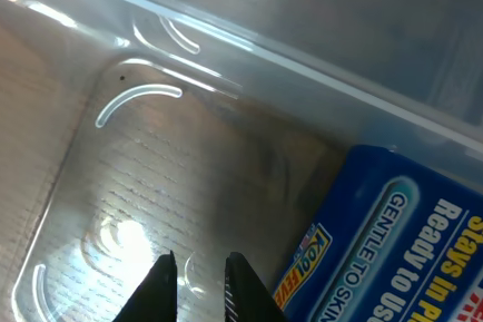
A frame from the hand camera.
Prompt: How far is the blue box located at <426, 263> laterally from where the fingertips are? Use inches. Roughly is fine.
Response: Right 3 inches

